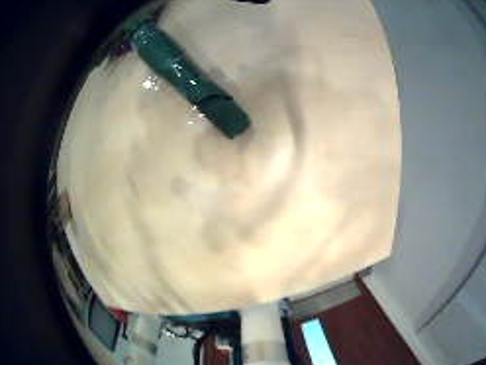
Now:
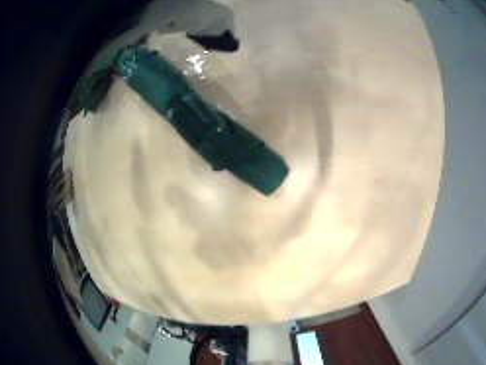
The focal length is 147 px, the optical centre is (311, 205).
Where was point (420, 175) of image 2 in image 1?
[384, 148]
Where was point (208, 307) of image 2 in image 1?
[206, 295]
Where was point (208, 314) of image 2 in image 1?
[204, 303]
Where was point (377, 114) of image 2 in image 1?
[331, 97]
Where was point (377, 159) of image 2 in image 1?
[336, 137]
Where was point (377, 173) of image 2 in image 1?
[338, 149]
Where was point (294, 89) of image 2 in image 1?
[254, 86]
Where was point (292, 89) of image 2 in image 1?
[253, 86]
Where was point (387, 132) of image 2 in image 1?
[342, 111]
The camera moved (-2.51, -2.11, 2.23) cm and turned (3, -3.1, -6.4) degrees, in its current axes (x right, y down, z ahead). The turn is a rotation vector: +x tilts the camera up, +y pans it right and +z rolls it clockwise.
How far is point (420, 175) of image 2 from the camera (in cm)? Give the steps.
Same point in image 1: (384, 148)
Lens distortion: too large to triangulate
Depth: about 17.9 cm
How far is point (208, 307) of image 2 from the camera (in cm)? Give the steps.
Same point in image 1: (206, 295)
Lens distortion: too large to triangulate
Depth: about 19.5 cm
